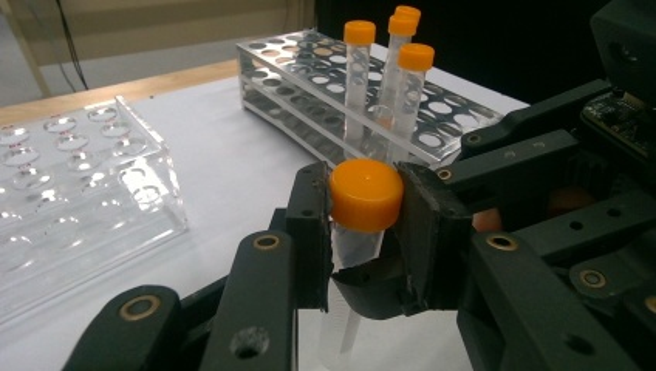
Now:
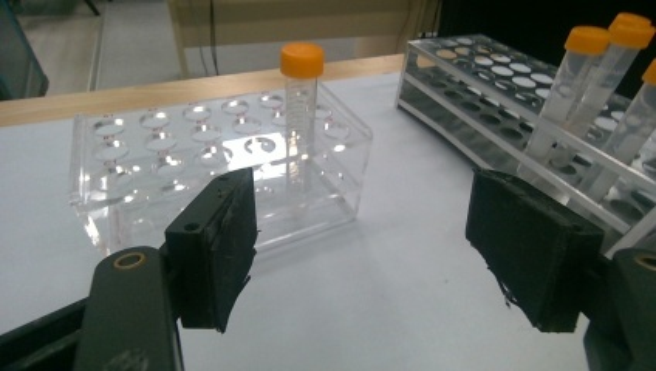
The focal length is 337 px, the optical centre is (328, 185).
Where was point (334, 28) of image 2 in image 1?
[215, 31]
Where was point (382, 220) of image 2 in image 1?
[217, 225]
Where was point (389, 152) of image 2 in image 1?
[232, 155]
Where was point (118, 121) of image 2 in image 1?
out of view
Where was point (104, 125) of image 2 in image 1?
out of view
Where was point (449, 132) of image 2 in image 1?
[288, 127]
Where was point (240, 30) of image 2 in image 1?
[106, 41]
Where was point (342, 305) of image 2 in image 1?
hidden
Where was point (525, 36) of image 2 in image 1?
hidden
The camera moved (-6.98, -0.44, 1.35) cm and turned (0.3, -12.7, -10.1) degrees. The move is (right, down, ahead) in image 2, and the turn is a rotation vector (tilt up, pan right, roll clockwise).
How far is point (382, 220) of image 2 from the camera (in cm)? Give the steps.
Match in image 1: (217, 225)
Lens distortion: small
Without the rotation = (217, 225) rotated by (-0.3, 12.7, 10.1) degrees = (290, 212)
Shift in x = 290 - 382 = -92 px
Pixels from centre = 290 - 328 = -38 px
Depth = (focal length * move right - pixels from centre * move ahead) / shift = (337 * (-6.98) - (-38) * 1.35) / (-92) = (-2352.26 - (-51.3)) / (-92) = -2300.96 / (-92) = 25.0 cm
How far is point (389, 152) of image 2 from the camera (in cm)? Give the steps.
Match in image 1: (232, 155)
Lens distortion: small
Without the rotation = (232, 155) rotated by (-0.3, 12.7, 10.1) degrees = (315, 148)
Shift in x = 315 - 389 = -74 px
Pixels from centre = 315 - 328 = -13 px
Depth = (focal length * move right - pixels from centre * move ahead) / shift = (337 * (-6.98) - (-13) * 1.35) / (-74) = (-2352.26 - (-17.55)) / (-74) = -2334.71 / (-74) = 31.6 cm
